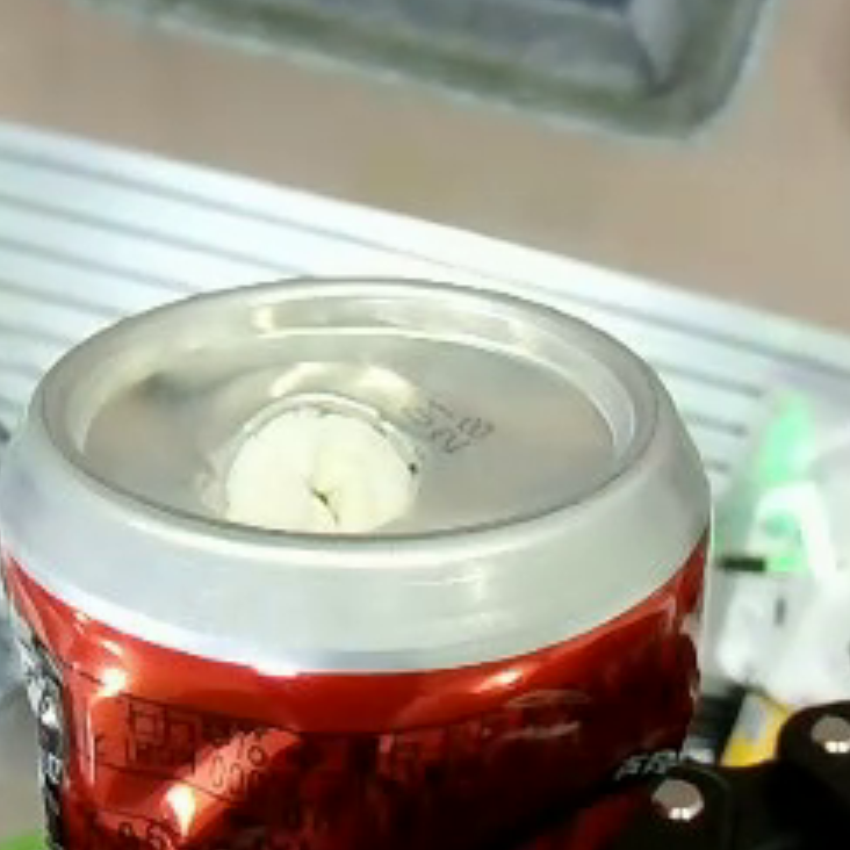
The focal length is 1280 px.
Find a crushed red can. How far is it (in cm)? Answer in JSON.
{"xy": [325, 726], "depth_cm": 9.7}
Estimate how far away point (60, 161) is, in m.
0.764
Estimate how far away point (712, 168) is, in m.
0.578
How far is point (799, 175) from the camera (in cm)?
57.4
